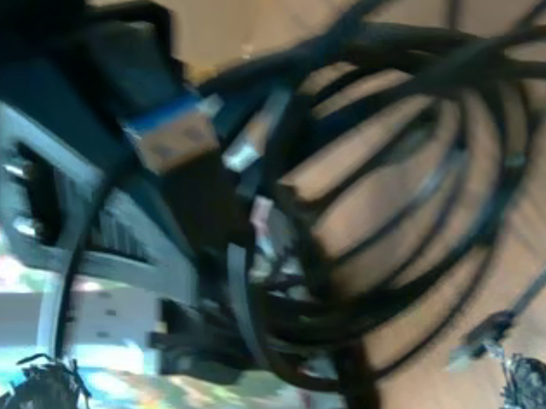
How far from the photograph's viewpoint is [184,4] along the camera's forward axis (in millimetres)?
881

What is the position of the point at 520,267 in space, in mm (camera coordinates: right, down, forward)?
(145, 37, 326)

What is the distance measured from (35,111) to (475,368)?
308 mm

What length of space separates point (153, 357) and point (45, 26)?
0.331 metres

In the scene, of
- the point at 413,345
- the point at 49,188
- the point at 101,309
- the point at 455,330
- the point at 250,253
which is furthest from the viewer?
the point at 101,309

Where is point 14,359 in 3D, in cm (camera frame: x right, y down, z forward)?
(-19.0, 11.5, 41.4)

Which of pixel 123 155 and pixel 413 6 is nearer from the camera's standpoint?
pixel 123 155

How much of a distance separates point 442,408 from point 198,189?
0.306 meters

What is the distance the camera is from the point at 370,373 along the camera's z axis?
447 mm

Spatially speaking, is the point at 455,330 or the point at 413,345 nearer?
the point at 455,330

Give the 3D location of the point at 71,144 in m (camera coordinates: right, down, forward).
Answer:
(-0.050, -0.015, 0.140)

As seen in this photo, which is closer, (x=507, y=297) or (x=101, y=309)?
(x=507, y=297)

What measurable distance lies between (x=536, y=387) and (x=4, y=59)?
0.483 feet

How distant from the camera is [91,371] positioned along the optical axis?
1.417 feet

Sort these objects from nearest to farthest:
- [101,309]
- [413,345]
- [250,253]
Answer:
[250,253] → [413,345] → [101,309]

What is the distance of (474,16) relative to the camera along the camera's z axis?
1.281ft

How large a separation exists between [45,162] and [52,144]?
1.4 cm

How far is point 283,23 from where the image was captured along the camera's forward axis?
77.3 cm

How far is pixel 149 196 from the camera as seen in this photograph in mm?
138

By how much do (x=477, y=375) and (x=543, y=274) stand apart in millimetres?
82

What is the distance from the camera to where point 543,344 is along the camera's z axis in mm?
305

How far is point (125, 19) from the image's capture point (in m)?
0.187

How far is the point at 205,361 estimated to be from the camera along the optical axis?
0.461 metres
